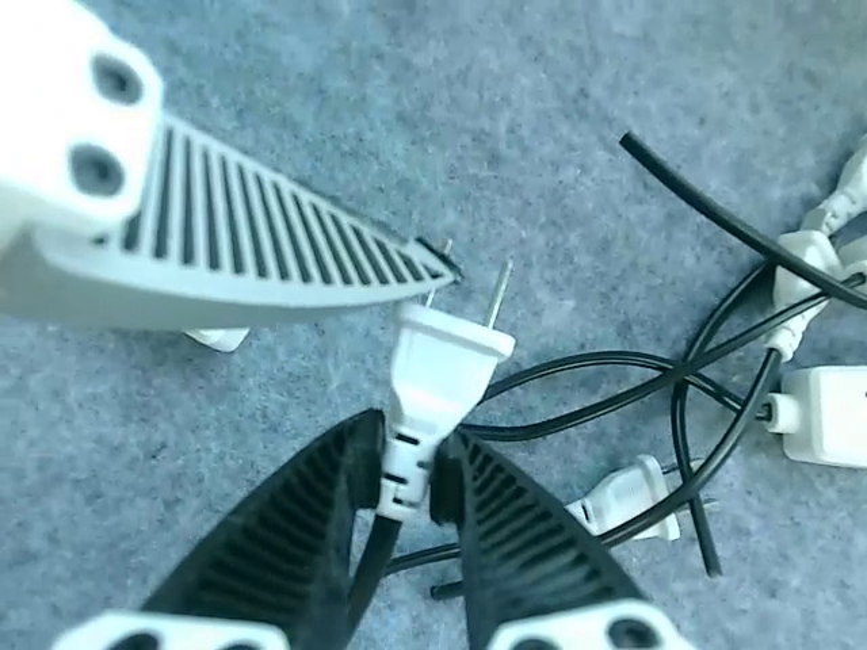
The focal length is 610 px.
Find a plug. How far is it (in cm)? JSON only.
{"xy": [820, 406], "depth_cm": 17.9}
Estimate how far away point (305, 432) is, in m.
0.18
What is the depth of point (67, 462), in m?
0.18
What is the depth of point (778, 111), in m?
0.21
